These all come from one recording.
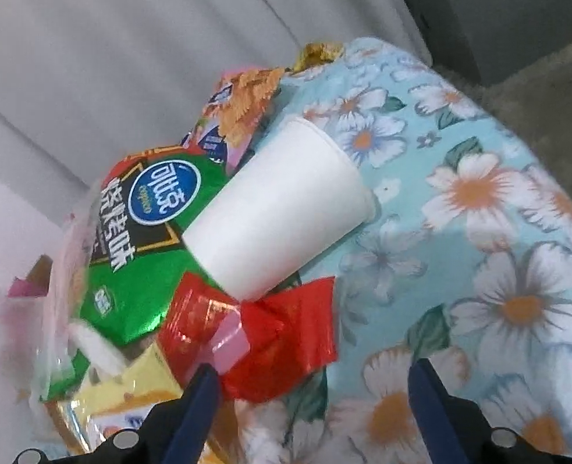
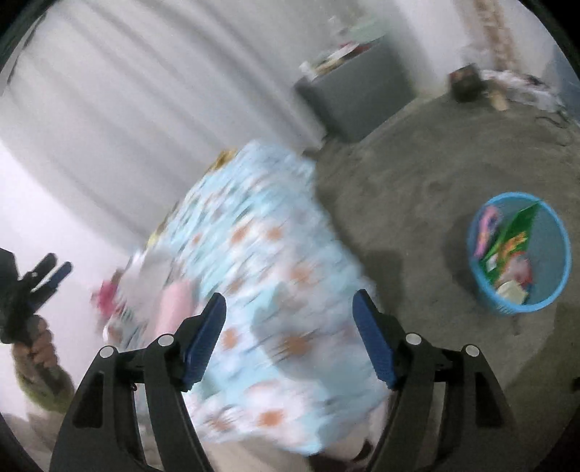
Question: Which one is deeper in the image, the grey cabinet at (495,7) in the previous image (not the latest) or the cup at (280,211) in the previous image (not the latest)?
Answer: the grey cabinet

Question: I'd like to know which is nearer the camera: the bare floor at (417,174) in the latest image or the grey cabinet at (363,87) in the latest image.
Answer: the bare floor

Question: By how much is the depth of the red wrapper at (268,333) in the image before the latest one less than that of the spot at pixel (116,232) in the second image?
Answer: 979 mm

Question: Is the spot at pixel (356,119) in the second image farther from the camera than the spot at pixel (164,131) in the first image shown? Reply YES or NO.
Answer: NO

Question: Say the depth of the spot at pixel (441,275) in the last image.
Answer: 509 mm

